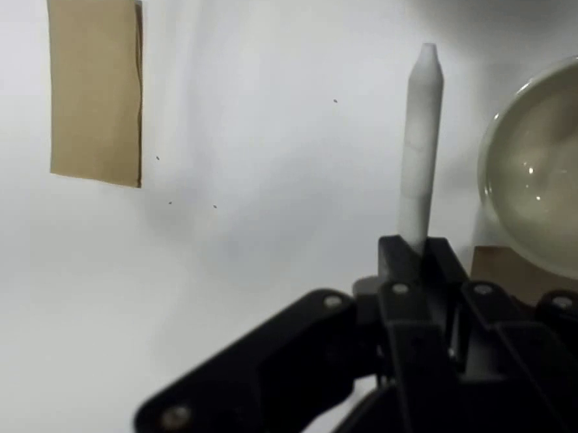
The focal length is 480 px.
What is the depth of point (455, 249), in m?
0.36
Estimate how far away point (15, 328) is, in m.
0.52
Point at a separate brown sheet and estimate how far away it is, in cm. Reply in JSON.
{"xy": [94, 21], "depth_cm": 41.0}
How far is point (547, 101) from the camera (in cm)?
29.6
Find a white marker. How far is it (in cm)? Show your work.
Pixel: (424, 96)
Endpoints: (411, 246), (429, 43)
Size in pixels = √((429 − 411)² + (246 − 43)²) = 204 px
Actual size ≈ 6.6 cm
Distance = focal length × actual size ÷ size in pixels = 480 × 6.6 ÷ 204 = 15.5 cm
